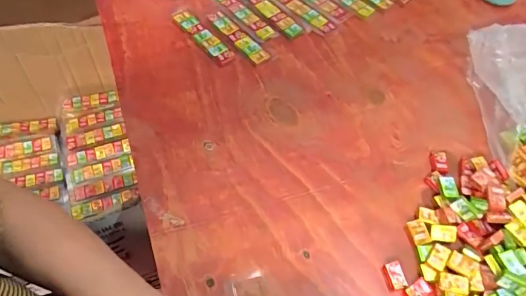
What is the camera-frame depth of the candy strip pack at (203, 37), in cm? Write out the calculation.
Opposite edges: (177, 11), (228, 61)
Actual size across the view: about 10.2 cm
Size in pixels = sqrt((228 - 177)^2 + (61 - 11)^2) = 71 px
Focal length: about 390 px
Depth = focal length * actual size / size in pixels = 390 * 10.2 / 71 = 56.0 cm
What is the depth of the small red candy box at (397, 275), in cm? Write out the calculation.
Opposite edges: (389, 262), (400, 290)
Actual size across the view: about 3.1 cm
Size in pixels = sqrt((400 - 389)^2 + (290 - 262)^2) = 30 px
Depth = focal length * actual size / size in pixels = 390 * 3.1 / 30 = 40.3 cm
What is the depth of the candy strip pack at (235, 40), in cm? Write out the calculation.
Opposite edges: (210, 14), (265, 61)
Actual size across the view: about 10.4 cm
Size in pixels = sqrt((265 - 210)^2 + (61 - 14)^2) = 72 px
Depth = focal length * actual size / size in pixels = 390 * 10.4 / 72 = 56.3 cm
